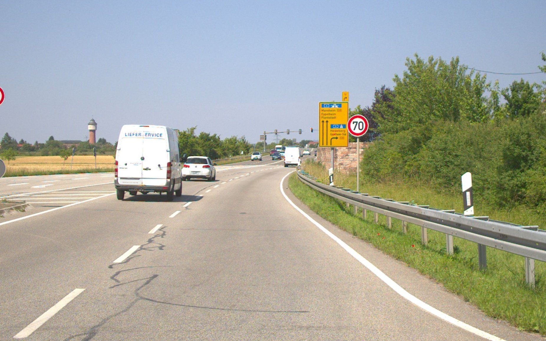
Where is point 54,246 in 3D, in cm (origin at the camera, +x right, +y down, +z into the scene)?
(-363, 126, 1677)

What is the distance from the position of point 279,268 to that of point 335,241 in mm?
5104

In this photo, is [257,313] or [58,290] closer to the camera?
[257,313]

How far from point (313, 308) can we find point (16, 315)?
294 centimetres

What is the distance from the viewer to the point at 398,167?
4711cm

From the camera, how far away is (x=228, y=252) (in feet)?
53.7

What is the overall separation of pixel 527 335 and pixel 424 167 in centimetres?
3231

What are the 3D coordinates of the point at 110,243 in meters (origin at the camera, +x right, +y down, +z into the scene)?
(-2.86, 1.27, 17.83)

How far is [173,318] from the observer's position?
31.7 feet

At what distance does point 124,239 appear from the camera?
1873 centimetres

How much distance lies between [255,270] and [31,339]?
18.6ft

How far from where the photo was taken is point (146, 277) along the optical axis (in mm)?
12686

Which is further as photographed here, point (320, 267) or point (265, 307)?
point (320, 267)

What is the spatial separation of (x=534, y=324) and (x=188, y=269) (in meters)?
5.89

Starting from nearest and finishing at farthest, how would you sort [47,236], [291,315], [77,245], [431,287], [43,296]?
[291,315] → [43,296] → [431,287] → [77,245] → [47,236]

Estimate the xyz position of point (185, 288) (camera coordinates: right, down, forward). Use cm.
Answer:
(-103, 136, 1179)

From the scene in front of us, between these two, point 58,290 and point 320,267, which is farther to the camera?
point 320,267

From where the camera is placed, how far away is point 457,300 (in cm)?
1103

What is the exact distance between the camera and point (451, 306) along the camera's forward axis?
1053 centimetres

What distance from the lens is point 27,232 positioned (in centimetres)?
1971

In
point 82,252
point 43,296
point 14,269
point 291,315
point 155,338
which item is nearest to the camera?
point 155,338

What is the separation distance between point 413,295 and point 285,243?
23.8 ft

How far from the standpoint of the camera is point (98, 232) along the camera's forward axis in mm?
20270
